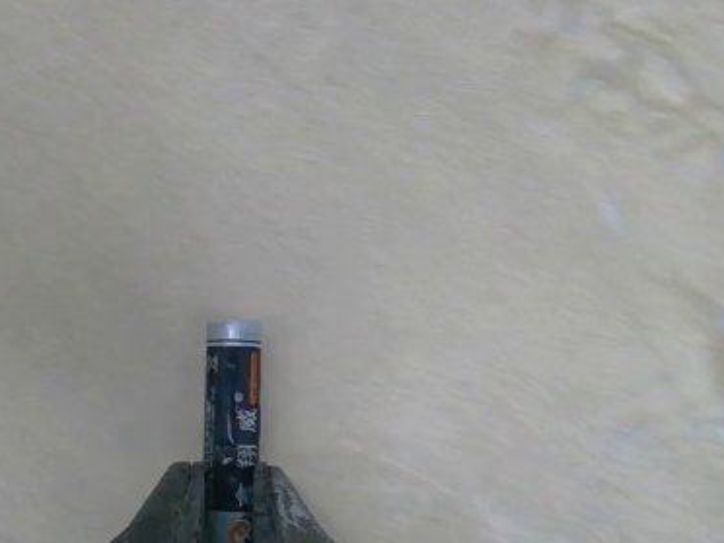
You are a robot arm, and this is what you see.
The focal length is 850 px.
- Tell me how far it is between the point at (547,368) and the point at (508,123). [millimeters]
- 48 mm
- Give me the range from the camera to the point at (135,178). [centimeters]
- 16.2 cm
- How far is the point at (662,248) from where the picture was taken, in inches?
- 6.7 in
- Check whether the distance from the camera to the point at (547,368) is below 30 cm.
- Yep
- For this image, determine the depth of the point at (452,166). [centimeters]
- 16.9 cm
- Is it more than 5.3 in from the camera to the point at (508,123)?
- Yep
